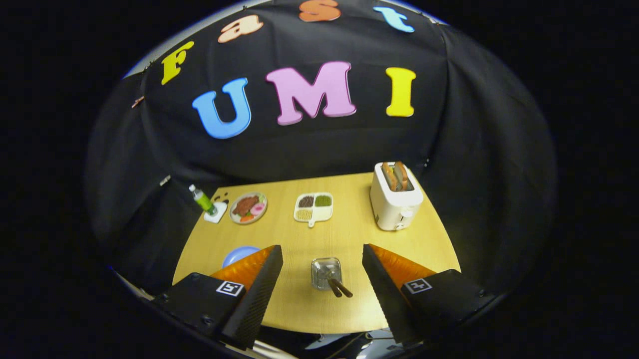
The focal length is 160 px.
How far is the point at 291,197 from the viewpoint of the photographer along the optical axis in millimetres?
767

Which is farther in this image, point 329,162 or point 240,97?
point 329,162

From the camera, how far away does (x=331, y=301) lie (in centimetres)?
34.4

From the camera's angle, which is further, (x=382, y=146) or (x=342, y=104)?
(x=382, y=146)

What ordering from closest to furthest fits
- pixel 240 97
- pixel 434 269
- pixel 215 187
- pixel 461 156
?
pixel 434 269
pixel 240 97
pixel 461 156
pixel 215 187

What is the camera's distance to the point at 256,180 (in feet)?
3.079

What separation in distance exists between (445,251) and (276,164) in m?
0.896

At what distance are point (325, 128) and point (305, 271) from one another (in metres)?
0.685

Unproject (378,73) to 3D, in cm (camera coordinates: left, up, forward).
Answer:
(-23.9, 57.1, 52.2)

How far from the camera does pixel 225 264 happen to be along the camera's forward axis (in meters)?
0.449

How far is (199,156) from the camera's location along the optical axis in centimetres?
78.6

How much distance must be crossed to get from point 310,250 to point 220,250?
0.389 metres

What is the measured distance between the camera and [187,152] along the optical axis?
0.749m

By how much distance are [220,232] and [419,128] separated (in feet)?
3.812

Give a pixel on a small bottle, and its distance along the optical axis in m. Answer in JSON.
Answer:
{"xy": [202, 199], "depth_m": 0.640}

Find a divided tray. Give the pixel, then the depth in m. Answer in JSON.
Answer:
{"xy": [313, 207], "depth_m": 0.667}

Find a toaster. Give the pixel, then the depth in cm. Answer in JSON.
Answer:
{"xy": [395, 197], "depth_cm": 43.4}

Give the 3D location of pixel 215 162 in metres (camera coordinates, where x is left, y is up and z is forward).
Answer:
(0.656, 0.166, 0.827)

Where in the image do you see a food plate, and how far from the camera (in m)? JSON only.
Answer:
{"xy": [247, 208], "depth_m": 0.704}

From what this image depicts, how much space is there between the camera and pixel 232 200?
0.816 metres

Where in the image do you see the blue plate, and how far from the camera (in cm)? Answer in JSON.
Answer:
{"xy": [237, 255], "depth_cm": 49.6}

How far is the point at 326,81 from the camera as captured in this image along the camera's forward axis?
56.2 cm

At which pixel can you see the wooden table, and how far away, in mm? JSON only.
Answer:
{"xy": [299, 234], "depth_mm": 574}
